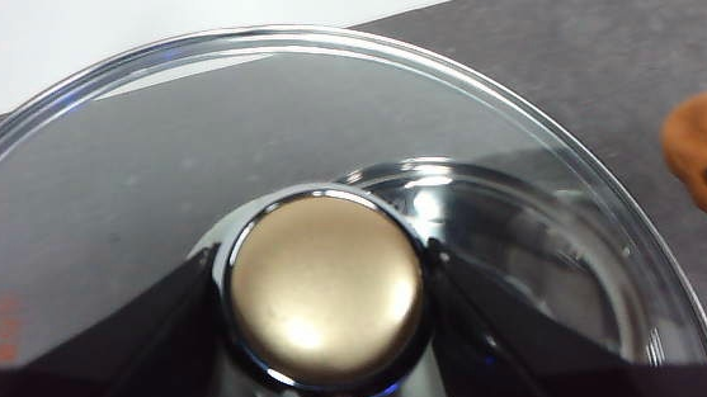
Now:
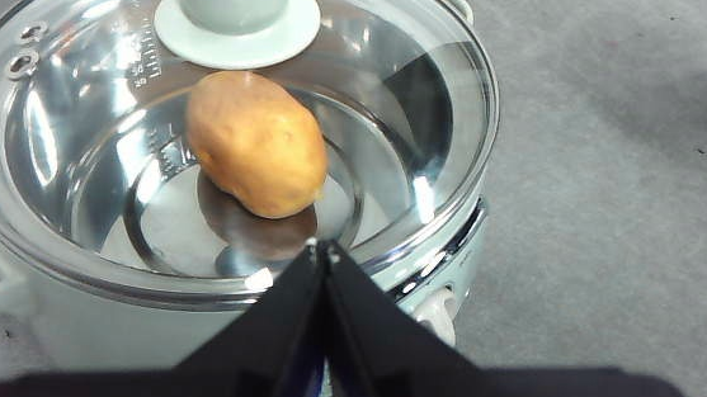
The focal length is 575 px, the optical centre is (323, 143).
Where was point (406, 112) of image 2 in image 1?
hidden
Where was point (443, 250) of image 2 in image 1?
out of view
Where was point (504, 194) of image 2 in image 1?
hidden
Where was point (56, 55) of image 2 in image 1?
hidden
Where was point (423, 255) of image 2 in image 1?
out of view
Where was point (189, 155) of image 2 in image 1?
hidden
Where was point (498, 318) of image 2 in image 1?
out of view
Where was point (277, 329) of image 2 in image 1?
on the gripper
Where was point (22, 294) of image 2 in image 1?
out of view
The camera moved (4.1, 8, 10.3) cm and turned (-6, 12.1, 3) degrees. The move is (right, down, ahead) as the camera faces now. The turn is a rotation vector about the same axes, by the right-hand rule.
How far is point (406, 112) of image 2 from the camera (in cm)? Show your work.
In image 1: hidden, so can't triangulate
Estimated depth ≈ 33.3 cm
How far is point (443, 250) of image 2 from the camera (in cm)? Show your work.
In image 1: out of view, so can't triangulate
Estimated depth ≈ 22.4 cm
